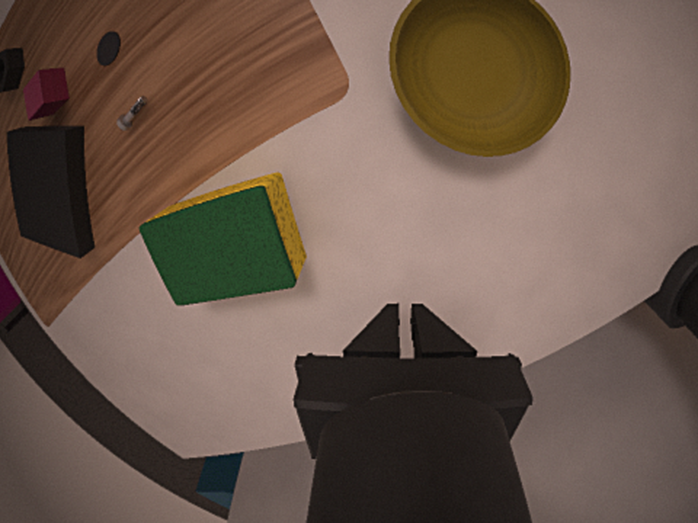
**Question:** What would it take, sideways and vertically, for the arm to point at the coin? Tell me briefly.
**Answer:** You'd go 0.188 m left and 0.168 m up.

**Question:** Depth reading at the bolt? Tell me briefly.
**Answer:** Roughly 0.132 m from the viewpoint.

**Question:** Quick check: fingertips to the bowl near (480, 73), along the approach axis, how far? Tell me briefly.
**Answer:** Approx. 0.038 m.

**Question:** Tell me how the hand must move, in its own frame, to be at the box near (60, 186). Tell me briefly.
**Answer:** Should be 0.247 m left, 0.085 m up and 0.011 m forward.

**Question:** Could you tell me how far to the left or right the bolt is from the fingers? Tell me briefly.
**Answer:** 0.169 m left or so.

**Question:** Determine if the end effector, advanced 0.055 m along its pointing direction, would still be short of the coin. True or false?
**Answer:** false

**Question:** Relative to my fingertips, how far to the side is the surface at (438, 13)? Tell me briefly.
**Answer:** Approximately 0.017 m right.

